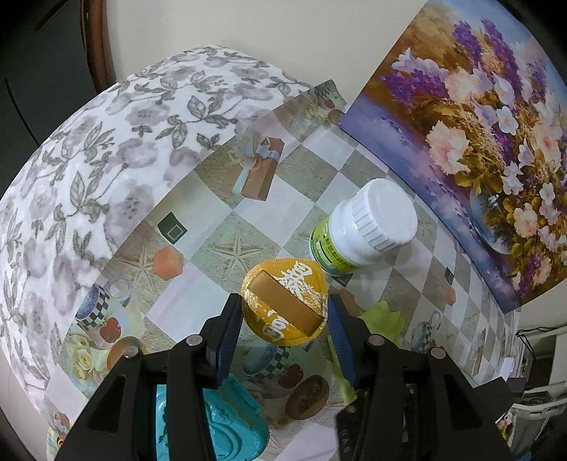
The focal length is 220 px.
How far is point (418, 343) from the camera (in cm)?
22.0
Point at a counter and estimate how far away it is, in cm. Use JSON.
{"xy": [227, 245], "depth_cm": 20.2}
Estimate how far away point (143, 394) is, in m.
0.052
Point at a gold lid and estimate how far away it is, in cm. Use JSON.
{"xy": [284, 301], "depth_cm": 11.4}
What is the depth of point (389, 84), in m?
0.214
